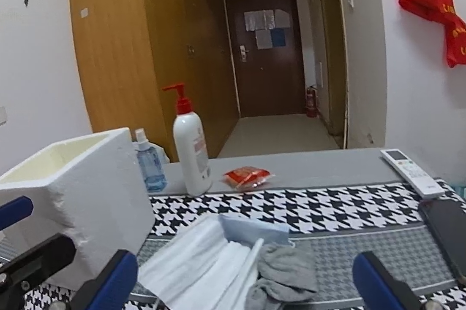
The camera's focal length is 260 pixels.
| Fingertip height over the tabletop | 13.6 cm |
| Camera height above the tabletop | 22.6 cm |
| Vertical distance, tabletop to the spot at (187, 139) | 10.8 cm |
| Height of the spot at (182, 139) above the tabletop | 10.9 cm |
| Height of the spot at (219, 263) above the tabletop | 1.7 cm |
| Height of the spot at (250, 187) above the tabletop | 0.0 cm |
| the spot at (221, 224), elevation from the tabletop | 4.1 cm |
